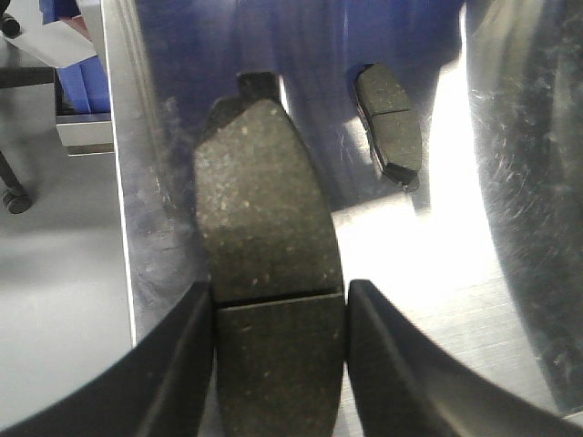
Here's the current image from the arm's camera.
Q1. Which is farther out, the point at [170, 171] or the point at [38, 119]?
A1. Looks like the point at [38, 119].

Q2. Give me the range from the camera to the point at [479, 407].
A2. Estimated at 66 millimetres.

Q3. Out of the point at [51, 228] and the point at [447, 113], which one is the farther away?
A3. The point at [51, 228], it's more distant.

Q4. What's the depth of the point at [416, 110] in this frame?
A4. The point at [416, 110] sits about 365 millimetres away.

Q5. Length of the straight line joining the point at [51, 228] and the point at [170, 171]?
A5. My estimate is 1001 millimetres.

